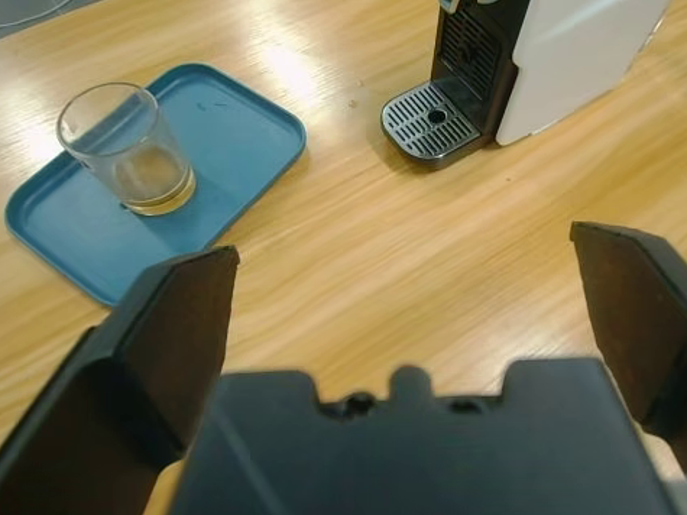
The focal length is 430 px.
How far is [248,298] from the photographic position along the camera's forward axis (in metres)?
0.38

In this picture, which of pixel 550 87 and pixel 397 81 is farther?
pixel 397 81

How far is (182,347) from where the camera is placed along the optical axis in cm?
9.5

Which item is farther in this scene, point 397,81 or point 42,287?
point 397,81

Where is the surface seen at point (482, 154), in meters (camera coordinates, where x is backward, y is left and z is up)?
(-0.428, -0.141, 0.105)

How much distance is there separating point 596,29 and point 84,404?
0.42 m

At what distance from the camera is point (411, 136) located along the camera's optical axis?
0.41 m

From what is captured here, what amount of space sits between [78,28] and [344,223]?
38.5cm

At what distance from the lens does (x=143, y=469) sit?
8.5 centimetres

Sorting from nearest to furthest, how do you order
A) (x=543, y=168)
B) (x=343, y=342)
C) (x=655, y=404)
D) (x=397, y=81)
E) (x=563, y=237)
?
(x=655, y=404), (x=343, y=342), (x=563, y=237), (x=543, y=168), (x=397, y=81)

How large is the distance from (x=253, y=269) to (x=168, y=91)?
22.4 cm

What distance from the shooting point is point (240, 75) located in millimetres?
485

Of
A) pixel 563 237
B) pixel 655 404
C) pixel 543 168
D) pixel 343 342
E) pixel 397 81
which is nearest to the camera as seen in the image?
pixel 655 404

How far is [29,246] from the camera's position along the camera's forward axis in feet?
1.32

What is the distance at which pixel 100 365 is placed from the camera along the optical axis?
0.247 feet

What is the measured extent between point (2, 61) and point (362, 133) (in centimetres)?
39.2

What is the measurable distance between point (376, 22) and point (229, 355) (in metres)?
0.41

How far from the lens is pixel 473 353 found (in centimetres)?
34.0

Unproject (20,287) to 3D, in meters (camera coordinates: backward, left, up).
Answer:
(-0.389, 0.265, -0.025)

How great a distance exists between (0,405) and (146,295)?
13.91 inches

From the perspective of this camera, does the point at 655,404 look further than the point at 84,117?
No

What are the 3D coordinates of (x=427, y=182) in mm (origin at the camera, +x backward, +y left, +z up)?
(-416, -82, 73)

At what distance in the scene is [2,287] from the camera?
39.0 cm
